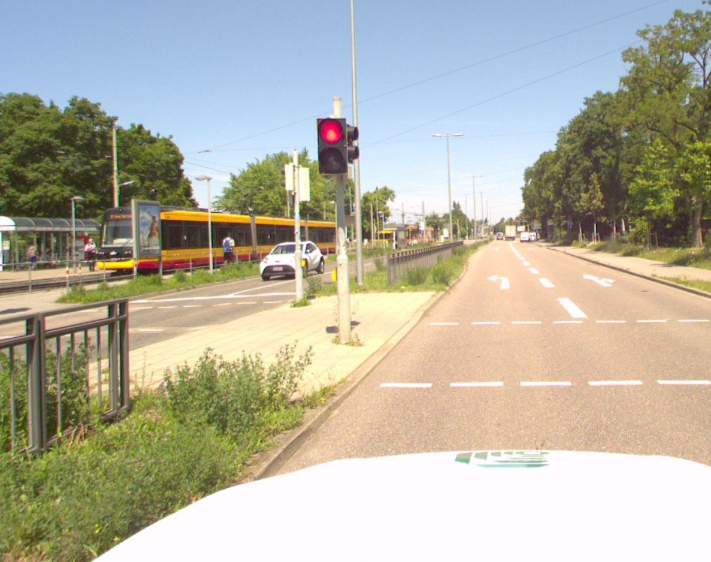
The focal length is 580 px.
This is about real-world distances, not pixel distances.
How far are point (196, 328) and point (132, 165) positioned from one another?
63.5 meters

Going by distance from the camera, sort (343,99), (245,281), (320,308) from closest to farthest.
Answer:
(343,99)
(320,308)
(245,281)

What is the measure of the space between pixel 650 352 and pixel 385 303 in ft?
21.0

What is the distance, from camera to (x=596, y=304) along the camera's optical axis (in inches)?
449

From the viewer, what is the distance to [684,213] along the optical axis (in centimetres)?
3834

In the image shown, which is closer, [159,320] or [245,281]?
[159,320]

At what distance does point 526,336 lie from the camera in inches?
323

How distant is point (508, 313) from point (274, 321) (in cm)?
418

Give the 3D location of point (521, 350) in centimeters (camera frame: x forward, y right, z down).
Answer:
(736, 218, 90)

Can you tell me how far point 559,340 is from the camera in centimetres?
783

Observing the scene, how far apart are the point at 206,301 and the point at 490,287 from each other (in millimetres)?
7835

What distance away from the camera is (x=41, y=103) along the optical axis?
215 feet

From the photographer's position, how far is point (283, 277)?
26.8 m

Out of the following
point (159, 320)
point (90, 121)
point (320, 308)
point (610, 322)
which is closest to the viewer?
point (610, 322)

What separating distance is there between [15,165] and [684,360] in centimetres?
6140

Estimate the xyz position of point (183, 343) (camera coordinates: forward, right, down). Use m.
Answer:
(9.05, -2.25, 0.83)

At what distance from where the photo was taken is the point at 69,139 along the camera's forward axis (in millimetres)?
64375

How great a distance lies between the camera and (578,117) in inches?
2239

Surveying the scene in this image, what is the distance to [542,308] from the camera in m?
11.2

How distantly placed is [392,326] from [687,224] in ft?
122

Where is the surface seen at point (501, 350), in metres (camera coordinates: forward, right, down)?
(7.39, 1.92, 0.90)

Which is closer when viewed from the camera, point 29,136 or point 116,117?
point 29,136

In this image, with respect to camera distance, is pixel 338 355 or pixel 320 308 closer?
pixel 338 355
